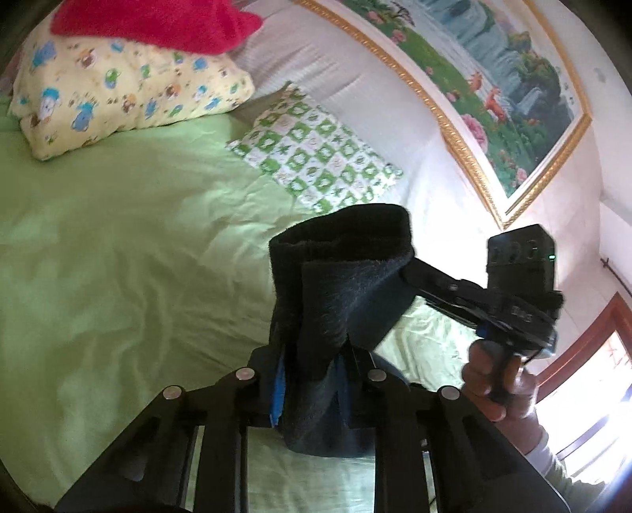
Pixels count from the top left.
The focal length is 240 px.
> I want to know how far pixel x=351, y=364 is from the camera. [inches] Round it.
~4 in.
> Does pixel x=314, y=145 appear deeper in the image than pixel x=482, y=350? Reply YES or NO.
YES.
> what's the gap in depth from pixel x=258, y=402 to pixel x=142, y=257
[inches] Round it.
~4 in.
> how far pixel x=351, y=364 from pixel x=264, y=321
[inches] Round it.
~7 in.
